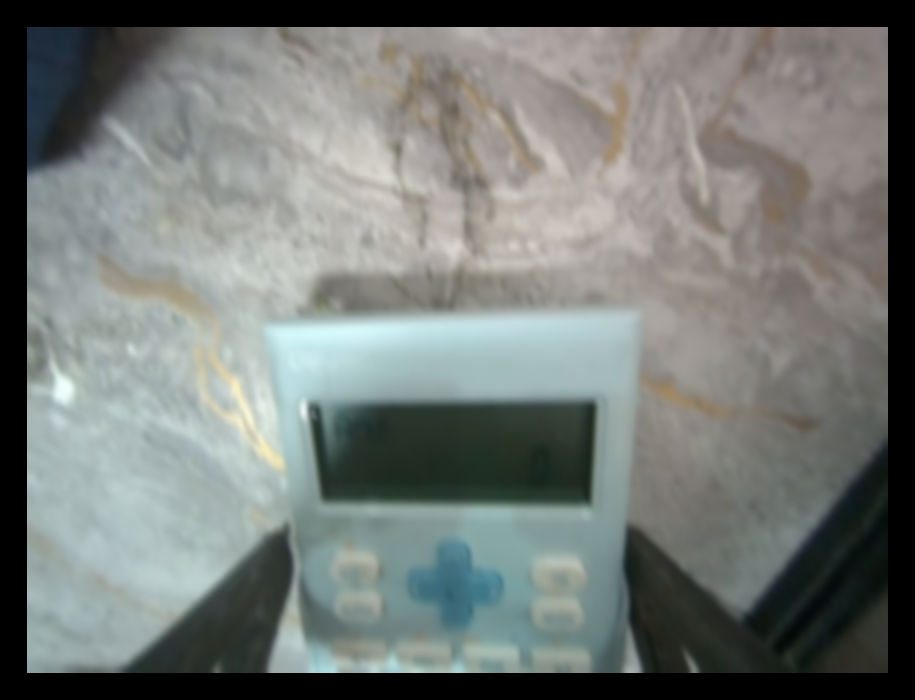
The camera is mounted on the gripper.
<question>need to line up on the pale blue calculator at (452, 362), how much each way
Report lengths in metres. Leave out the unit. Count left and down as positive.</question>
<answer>-0.001, -0.053</answer>
